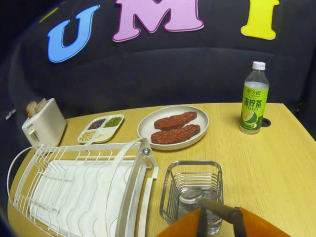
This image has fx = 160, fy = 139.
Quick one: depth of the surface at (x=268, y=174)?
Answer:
About 23.6 centimeters.
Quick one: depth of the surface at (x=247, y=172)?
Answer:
About 26.1 centimeters.
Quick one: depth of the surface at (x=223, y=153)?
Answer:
About 33.1 centimeters.
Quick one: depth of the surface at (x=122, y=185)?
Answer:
About 30.9 centimeters.
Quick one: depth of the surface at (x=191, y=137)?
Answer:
About 41.3 centimeters.
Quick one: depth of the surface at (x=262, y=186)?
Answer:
About 21.8 centimeters.
